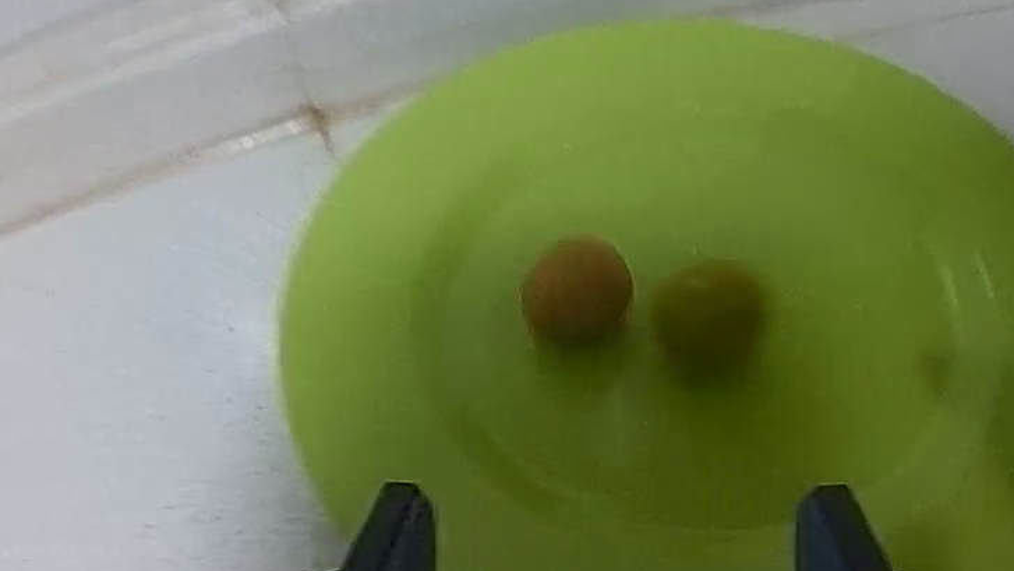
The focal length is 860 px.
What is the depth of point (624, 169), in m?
0.258
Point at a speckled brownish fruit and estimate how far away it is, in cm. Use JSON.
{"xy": [573, 299], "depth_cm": 20.7}
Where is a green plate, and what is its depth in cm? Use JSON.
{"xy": [613, 507], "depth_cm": 18.9}
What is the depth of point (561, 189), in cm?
25.3
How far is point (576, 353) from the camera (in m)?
0.216
